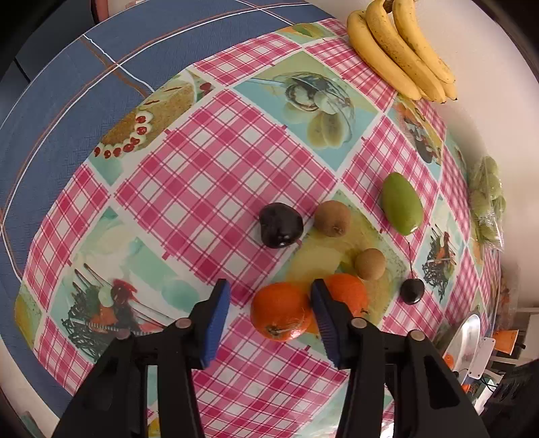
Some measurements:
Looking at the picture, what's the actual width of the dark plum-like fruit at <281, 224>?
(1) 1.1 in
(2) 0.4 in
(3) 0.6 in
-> (1)
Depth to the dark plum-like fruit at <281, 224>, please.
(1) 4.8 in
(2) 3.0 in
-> (1)
